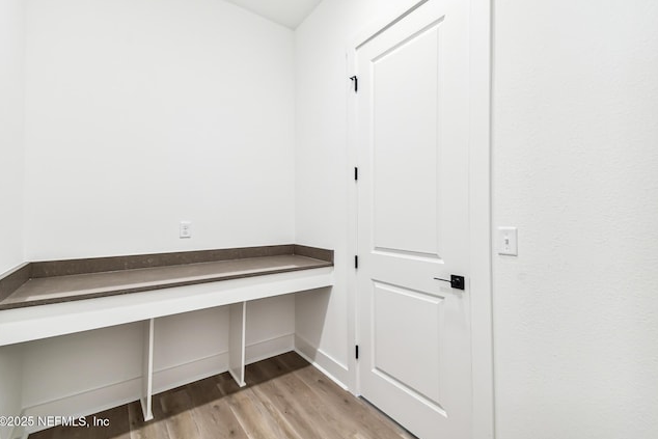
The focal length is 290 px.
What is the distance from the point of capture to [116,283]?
1.59m

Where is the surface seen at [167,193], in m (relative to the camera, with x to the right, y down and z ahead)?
(-1.16, -0.19, 2.11)

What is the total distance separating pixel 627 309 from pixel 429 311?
2.51ft

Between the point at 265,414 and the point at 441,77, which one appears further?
the point at 265,414

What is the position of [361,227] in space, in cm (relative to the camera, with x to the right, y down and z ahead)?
(22, 6, 196)

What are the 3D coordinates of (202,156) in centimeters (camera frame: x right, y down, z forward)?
(-97, -49, 226)

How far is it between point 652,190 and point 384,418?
5.47 ft

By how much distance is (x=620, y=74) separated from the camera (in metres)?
0.95

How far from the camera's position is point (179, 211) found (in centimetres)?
215

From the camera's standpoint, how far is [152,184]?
2.04 metres

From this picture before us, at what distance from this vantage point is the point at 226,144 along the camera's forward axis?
237 centimetres

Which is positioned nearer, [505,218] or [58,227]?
[505,218]

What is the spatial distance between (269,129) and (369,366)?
6.71 feet

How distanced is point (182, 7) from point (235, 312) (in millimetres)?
2302

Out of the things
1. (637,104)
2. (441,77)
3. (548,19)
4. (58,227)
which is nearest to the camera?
(637,104)

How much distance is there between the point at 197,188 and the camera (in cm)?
223

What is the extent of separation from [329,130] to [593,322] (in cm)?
187

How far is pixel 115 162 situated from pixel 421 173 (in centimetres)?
193

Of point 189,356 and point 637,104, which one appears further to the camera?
point 189,356

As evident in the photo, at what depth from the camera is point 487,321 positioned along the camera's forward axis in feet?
4.18

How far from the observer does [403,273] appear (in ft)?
5.51

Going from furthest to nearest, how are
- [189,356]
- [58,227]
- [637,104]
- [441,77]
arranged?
[189,356] > [58,227] > [441,77] > [637,104]

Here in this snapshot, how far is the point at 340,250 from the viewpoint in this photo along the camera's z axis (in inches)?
85.2
